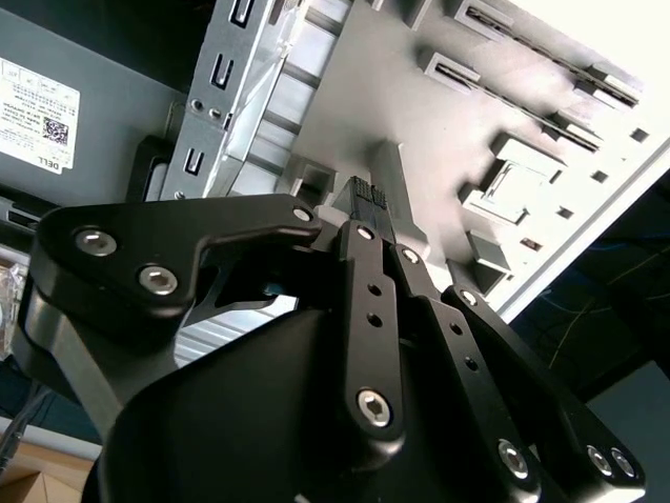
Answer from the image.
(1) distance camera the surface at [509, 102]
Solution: around 308 millimeters
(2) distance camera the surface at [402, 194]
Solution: around 257 millimeters
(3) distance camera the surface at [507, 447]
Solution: around 71 millimeters
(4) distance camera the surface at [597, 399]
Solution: around 1782 millimeters
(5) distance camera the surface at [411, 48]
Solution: around 291 millimeters
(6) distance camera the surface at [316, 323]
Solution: around 91 millimeters
